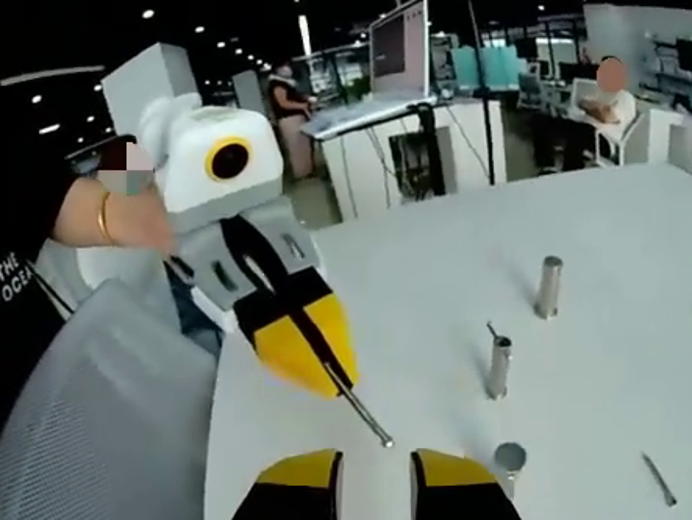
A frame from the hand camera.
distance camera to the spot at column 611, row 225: 40 centimeters
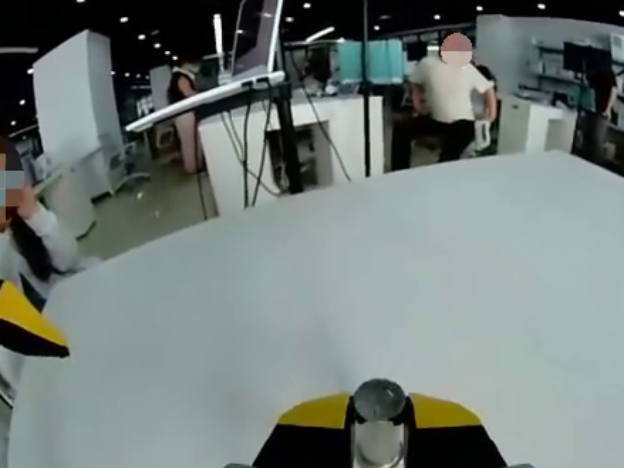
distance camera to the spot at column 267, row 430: 15 centimeters
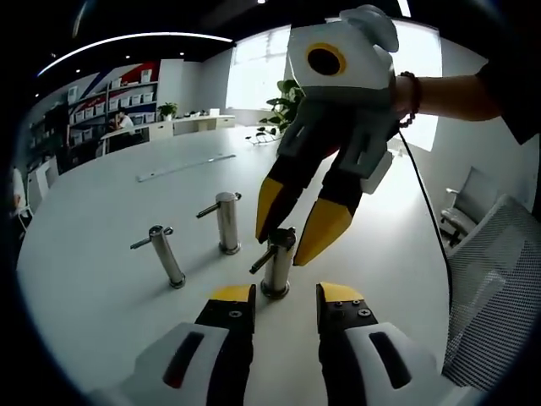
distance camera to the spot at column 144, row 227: 19 centimeters
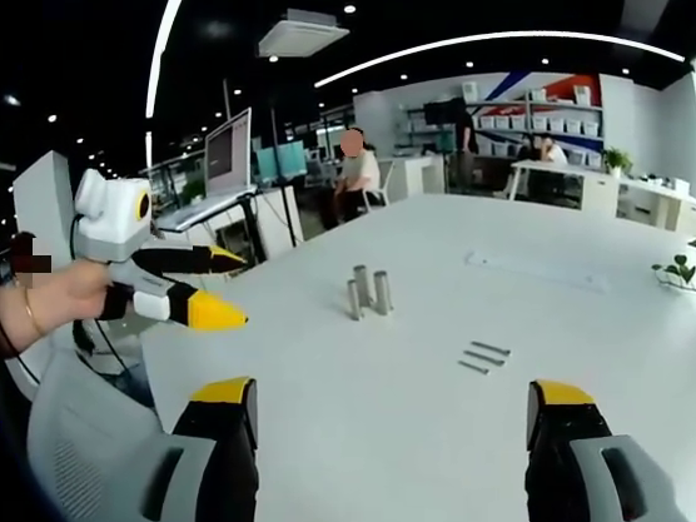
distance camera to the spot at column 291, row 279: 55 centimeters
